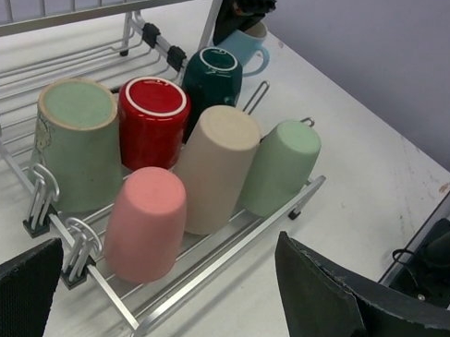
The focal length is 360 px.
**Question:** Suppose the mint green cup @ (285, 159) and the tan-brown cup @ (217, 154) trade spots. Would the mint green cup @ (285, 159) then be the one farther left in the image?
**Answer:** yes

**Question:** Someone named the side of the red cup @ (154, 106) that the mint green cup @ (285, 159) is on and got it wrong. Which side did they name, left or right?
**Answer:** left

**Question:** If I tell someone to run a cable straight from the camera to one object, which needs more cable, the light blue mug @ (244, 43) or the mint green cup @ (285, 159)?
**Answer:** the light blue mug

**Question:** Is the claim 'the red cup @ (154, 106) is nearer the camera than the light blue mug @ (244, 43)' true?
**Answer:** yes

**Question:** Suppose I rotate this shot 90° counterclockwise to make it portrait. Will the pink cup @ (148, 219) sit higher or lower in the frame than the light blue mug @ (244, 43)?
**Answer:** lower

